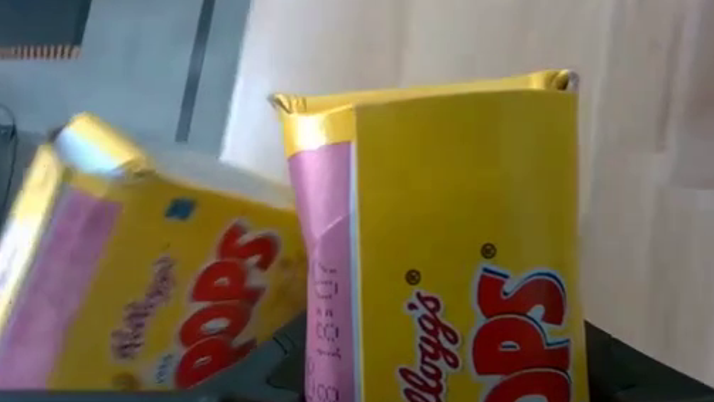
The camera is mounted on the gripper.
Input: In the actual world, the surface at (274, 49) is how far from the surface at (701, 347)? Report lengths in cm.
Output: 29.8 cm
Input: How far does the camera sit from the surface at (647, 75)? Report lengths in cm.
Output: 29.1 cm
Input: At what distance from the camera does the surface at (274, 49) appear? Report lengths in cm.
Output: 25.4 cm
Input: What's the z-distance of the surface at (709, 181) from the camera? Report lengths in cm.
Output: 26.4 cm
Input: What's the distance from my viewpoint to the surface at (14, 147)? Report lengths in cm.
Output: 235.6 cm
